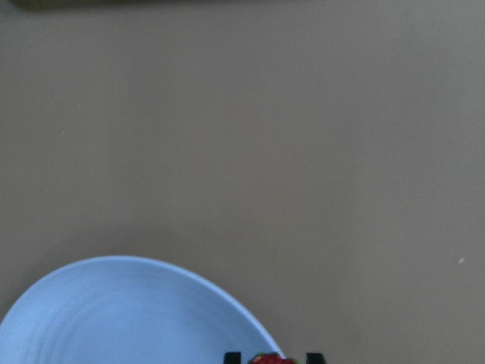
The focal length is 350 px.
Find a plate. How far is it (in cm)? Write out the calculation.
Location: (103, 310)
Opposite edges: (10, 310), (246, 310)
Size in pixels = 246 - 10 = 236 px
Physical size ≈ 15.4 cm
Distance = focal length * physical size / size in pixels = 350 * 15.4 / 236 = 22.8 cm
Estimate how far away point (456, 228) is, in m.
0.20
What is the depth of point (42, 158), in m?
0.25
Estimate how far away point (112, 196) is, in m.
0.24
